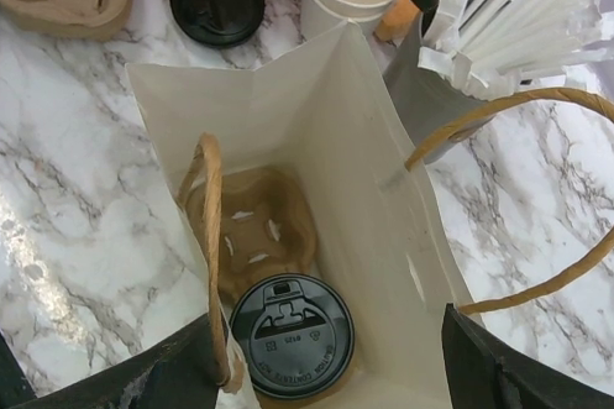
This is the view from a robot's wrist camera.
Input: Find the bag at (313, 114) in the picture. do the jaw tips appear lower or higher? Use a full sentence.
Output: In the picture, the jaw tips appear lower than the bag at (313, 114).
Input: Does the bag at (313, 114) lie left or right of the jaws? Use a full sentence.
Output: For alignment with the bag at (313, 114), the direction of travel is left.
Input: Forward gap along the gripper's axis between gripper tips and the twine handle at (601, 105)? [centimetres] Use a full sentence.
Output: In the pointing direction, the distance still to close between the jaws and the twine handle at (601, 105) is 6.4 cm.
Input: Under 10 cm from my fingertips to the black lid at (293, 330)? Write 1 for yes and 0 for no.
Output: 0
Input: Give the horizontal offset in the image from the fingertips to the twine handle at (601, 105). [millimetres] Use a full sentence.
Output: The side-to-side move that centers the gripper on the twine handle at (601, 105) is 91 mm right.
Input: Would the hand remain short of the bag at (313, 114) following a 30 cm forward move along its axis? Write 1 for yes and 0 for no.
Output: 0
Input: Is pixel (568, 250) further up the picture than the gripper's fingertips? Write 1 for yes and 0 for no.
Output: 1.
